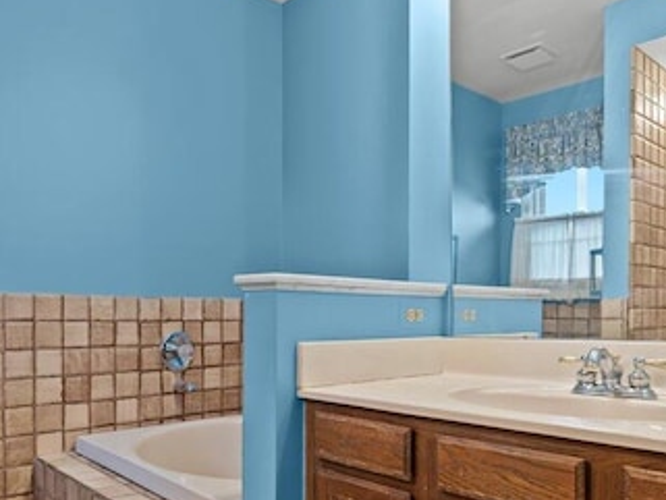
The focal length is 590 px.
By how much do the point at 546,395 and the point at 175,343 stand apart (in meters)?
1.45

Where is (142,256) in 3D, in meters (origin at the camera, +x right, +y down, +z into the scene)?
(-0.78, 0.03, 2.34)

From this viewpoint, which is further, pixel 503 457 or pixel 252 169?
pixel 252 169

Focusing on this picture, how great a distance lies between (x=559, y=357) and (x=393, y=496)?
0.68 m

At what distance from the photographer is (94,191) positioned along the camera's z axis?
2.23 metres

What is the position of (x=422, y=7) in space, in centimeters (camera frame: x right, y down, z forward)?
(29, -81, 216)

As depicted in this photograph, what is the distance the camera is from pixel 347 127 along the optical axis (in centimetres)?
244

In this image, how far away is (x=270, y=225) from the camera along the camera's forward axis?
9.05 ft

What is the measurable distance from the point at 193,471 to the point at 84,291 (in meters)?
0.83

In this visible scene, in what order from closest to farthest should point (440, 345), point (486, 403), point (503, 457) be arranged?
1. point (503, 457)
2. point (486, 403)
3. point (440, 345)

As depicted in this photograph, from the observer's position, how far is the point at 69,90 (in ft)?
7.19

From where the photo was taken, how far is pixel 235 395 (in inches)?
101

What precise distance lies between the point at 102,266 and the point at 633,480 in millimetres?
1918

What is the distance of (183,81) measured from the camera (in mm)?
2522

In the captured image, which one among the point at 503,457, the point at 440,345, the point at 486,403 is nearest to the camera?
the point at 503,457

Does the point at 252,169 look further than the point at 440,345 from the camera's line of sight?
Yes

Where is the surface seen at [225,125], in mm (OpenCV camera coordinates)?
(-484, -532, 2635)

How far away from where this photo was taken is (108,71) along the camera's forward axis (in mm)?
2302

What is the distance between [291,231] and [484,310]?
3.66 feet

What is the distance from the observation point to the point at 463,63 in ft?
6.81

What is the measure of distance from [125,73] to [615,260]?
1.86 meters

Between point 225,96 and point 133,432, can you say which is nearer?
point 133,432

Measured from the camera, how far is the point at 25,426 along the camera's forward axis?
1.94 m
